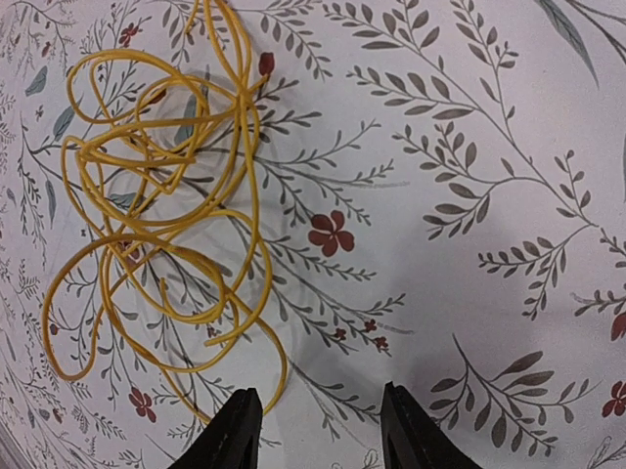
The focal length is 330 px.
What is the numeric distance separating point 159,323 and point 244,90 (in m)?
0.098

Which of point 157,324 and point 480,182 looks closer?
point 480,182

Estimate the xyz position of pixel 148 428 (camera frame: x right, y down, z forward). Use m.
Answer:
(-0.084, 0.100, 0.135)

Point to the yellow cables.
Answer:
[156, 216]

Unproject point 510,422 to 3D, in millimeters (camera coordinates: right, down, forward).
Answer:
(68, 66, 89)

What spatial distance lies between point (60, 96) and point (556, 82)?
235 millimetres

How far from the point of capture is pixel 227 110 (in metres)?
0.108

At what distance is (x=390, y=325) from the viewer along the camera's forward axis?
3.94 inches

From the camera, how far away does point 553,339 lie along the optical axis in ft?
0.279

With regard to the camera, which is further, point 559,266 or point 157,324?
point 157,324

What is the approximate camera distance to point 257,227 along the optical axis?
0.110m

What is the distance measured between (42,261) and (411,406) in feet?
0.668

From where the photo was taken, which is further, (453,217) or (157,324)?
(157,324)

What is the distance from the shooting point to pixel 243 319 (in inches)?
4.50

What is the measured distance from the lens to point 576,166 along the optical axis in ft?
0.265

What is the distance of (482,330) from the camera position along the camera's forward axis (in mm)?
92

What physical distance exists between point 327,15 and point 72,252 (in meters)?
0.161

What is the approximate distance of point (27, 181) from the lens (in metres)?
0.155
